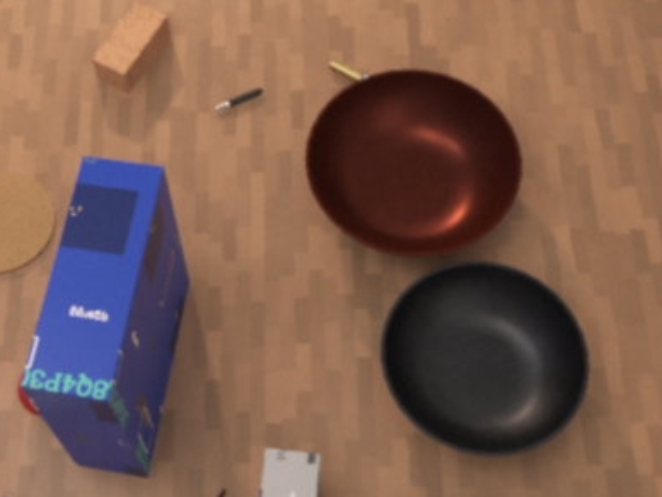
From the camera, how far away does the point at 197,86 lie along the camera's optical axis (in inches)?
39.63

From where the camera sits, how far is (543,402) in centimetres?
88.0

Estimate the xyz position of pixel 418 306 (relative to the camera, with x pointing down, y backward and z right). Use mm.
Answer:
(45, -899, 67)

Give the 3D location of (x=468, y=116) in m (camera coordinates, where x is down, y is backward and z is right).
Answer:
(-0.111, -0.965, 0.114)

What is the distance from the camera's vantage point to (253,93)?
3.269 feet

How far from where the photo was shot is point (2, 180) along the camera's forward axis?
95.8cm

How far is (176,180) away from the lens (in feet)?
3.17

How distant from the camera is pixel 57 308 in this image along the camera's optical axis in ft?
2.31

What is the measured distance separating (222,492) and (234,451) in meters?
0.03

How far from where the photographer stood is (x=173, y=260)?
32.86 inches

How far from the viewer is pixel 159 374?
846 mm
